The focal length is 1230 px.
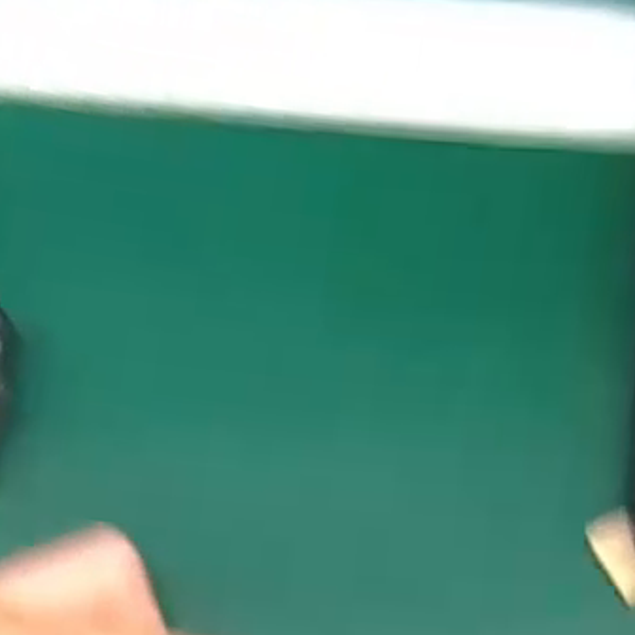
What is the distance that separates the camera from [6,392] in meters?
0.265

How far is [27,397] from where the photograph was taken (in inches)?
10.51

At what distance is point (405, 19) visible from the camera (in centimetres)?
32.1

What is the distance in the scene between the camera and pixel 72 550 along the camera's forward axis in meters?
0.231

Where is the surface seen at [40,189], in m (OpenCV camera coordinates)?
(-0.064, -0.029, 0.291)

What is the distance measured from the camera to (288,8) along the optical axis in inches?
12.62

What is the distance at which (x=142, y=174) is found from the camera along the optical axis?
0.979 ft

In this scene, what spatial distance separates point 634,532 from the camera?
0.250 m

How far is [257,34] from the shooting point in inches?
12.54

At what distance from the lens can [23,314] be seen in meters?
0.276
